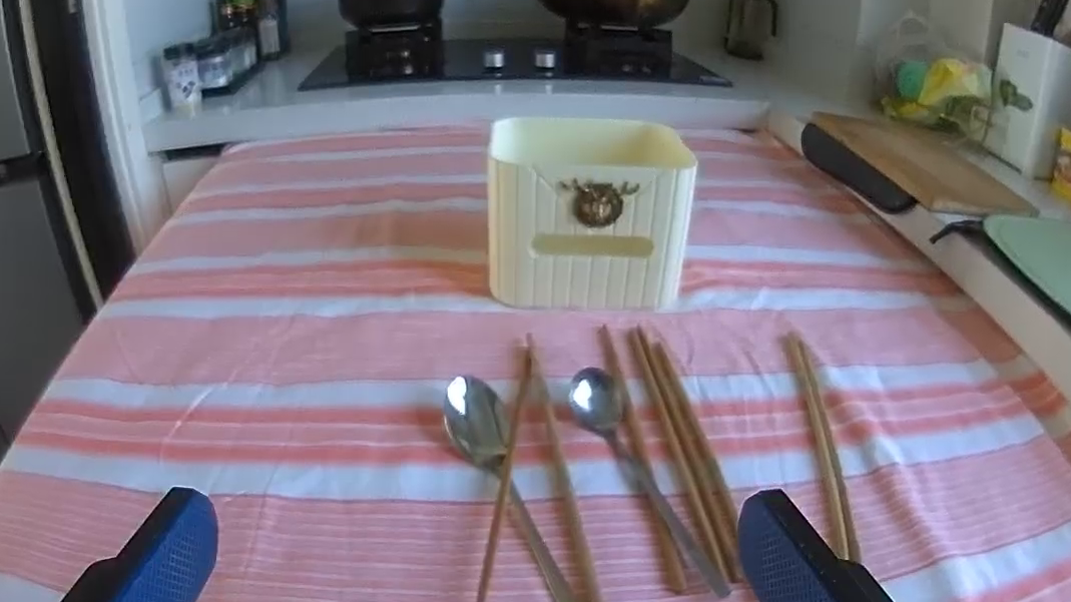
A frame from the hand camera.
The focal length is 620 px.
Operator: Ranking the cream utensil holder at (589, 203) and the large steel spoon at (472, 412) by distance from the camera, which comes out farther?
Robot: cream utensil holder
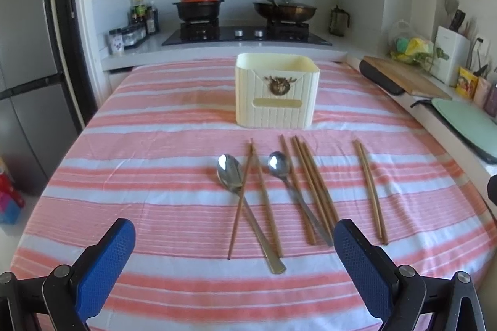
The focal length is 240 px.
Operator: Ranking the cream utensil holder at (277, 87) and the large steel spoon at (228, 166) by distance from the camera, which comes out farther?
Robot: cream utensil holder
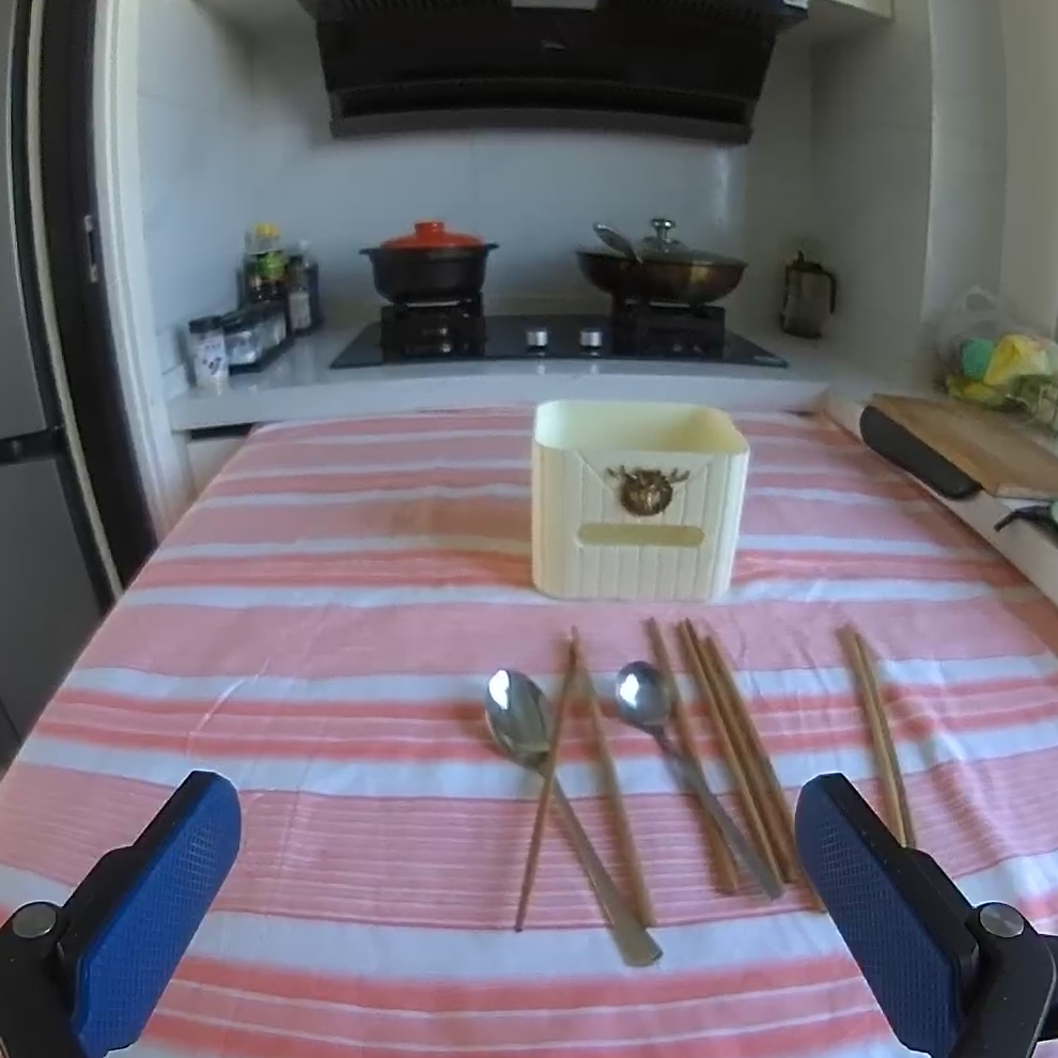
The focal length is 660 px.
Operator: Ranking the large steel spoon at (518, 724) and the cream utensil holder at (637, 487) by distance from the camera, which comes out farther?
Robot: cream utensil holder
